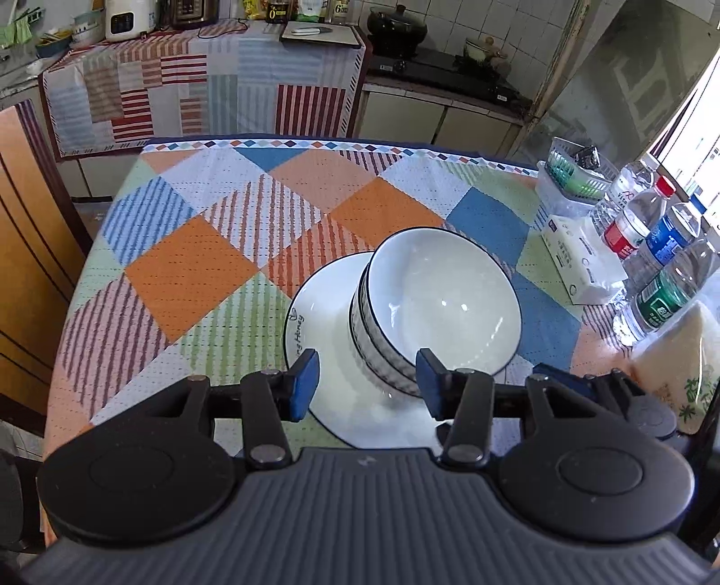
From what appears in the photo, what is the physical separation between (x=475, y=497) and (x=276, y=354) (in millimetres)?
281

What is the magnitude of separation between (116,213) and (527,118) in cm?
134.1

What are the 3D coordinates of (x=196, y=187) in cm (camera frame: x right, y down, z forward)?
(-23.5, -12.7, 42.0)

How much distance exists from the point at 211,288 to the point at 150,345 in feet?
0.30

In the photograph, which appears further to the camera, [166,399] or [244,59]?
[244,59]

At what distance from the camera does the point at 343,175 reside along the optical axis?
48.7 centimetres

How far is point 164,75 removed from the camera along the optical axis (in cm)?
89.7

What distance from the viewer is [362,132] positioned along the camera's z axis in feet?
4.16

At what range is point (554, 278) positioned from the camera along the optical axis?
0.45 meters

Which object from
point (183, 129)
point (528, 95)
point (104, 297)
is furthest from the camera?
point (528, 95)

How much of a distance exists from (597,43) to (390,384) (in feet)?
4.05

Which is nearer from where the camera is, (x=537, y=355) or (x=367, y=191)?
(x=537, y=355)

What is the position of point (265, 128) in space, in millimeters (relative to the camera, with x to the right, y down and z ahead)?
(-386, -580, 1182)

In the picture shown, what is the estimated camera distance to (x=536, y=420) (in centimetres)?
6.8

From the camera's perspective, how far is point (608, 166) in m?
0.53

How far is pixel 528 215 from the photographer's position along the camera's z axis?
528 mm

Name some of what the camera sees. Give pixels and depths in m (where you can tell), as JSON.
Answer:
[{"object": "tissue pack", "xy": [580, 257], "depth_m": 0.406}, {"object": "wooden cabinet", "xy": [27, 234]}, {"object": "green basket", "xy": [576, 171], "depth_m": 0.456}, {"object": "plate", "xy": [324, 324], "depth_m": 0.299}]

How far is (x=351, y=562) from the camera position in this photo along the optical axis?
3.5cm
